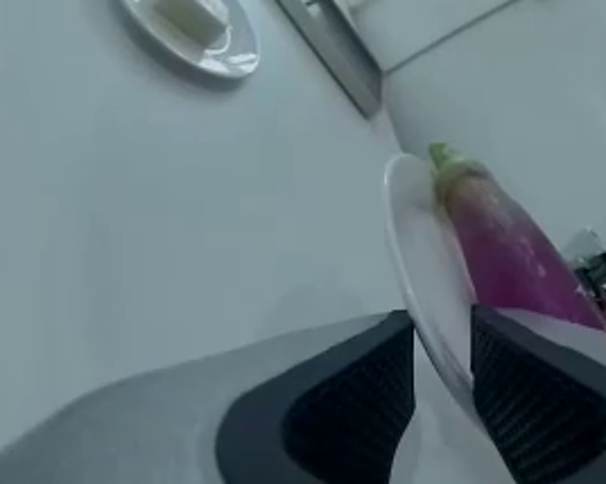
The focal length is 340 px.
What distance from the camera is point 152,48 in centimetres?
21.9

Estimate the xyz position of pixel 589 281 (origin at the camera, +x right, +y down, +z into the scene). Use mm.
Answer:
(231, 49, 227)

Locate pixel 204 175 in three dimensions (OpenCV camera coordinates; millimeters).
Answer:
(-63, -40, 225)

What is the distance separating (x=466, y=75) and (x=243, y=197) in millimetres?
691

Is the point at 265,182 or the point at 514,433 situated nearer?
the point at 514,433

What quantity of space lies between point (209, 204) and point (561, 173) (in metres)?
0.653

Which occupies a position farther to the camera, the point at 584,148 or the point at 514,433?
the point at 584,148

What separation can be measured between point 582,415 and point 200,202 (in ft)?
0.676

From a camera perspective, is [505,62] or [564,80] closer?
[564,80]

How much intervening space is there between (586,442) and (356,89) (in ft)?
1.684

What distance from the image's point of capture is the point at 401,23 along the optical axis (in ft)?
2.598

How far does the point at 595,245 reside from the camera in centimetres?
23.8

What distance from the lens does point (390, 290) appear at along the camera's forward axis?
1.145 ft

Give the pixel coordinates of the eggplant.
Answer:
(509,252)

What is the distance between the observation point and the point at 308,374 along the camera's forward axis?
0.268 ft

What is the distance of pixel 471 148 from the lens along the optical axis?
0.661 metres

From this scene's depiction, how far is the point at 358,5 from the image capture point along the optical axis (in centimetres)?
88.8

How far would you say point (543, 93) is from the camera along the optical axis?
1.825 ft
